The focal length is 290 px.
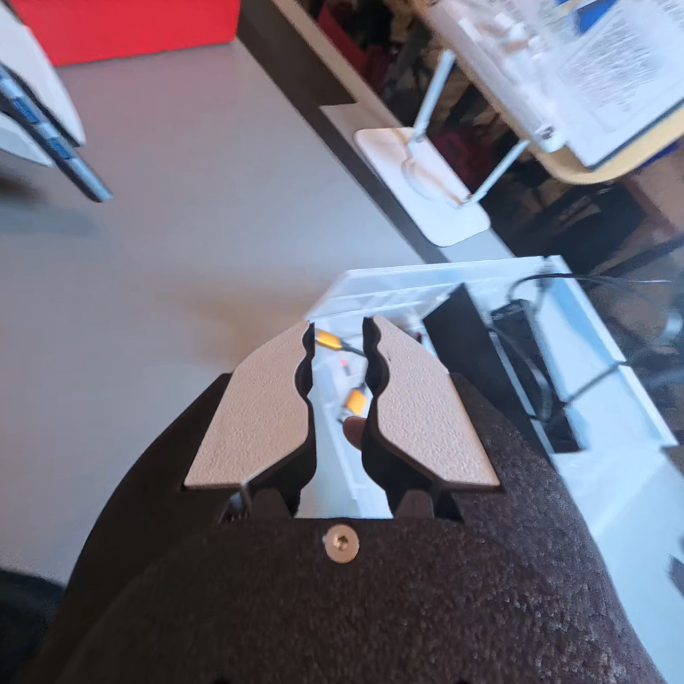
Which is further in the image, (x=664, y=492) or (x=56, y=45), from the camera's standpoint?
(x=664, y=492)

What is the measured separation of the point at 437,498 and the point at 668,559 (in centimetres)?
58.4

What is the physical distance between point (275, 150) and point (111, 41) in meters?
0.179

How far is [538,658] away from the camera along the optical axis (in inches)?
1.50

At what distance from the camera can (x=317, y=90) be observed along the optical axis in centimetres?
44.5

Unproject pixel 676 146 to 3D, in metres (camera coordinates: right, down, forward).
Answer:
(1.273, -0.742, 1.092)

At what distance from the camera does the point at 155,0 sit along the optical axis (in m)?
0.297

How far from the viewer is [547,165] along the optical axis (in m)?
0.314

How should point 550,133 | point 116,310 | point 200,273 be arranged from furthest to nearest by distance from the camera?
1. point 550,133
2. point 200,273
3. point 116,310

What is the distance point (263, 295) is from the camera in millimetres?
277

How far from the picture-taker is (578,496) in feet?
0.757

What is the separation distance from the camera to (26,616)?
0.141 metres

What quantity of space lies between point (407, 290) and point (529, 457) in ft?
0.628

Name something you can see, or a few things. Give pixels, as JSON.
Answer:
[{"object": "clear bin", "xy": [373, 292]}]

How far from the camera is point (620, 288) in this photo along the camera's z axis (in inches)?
92.06

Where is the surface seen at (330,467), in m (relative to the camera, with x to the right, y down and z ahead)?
(-0.009, 0.106, 0.241)

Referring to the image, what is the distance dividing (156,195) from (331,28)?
207.7cm

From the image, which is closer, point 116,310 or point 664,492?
point 116,310
